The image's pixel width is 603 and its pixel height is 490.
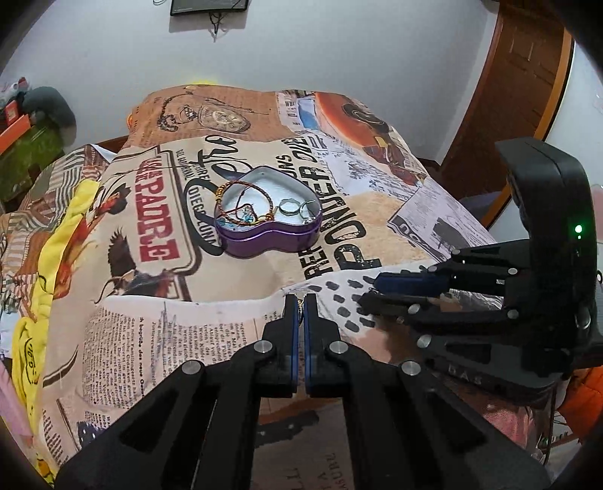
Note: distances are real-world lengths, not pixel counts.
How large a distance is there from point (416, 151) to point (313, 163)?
6.480 feet

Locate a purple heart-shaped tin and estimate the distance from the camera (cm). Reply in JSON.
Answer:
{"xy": [263, 241], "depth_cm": 20.6}

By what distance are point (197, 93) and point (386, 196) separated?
0.57m

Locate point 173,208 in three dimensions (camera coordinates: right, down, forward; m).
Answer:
(-0.140, -0.037, 0.223)

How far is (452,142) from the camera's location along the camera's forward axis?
5.537 feet

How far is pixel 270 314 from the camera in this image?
0.552 ft

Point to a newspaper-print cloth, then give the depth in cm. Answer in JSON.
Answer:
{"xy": [377, 210], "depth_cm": 24.9}

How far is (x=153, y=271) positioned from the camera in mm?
169

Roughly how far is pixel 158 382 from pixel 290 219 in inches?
6.84

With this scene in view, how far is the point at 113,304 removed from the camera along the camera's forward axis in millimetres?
137

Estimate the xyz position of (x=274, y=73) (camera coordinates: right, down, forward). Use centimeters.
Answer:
(-15.7, -98.1, 107.3)

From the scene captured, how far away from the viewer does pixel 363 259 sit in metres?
0.20

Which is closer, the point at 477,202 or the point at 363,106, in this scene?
the point at 363,106

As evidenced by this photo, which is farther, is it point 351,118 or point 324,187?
point 351,118

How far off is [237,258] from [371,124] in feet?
1.99

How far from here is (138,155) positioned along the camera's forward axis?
32.3 cm

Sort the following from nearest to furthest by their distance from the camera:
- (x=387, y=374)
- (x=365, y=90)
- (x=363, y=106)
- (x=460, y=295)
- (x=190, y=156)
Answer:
(x=387, y=374) → (x=460, y=295) → (x=190, y=156) → (x=363, y=106) → (x=365, y=90)

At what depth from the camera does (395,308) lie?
0.457ft

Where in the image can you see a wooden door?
(528, 75)

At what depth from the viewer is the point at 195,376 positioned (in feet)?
0.20
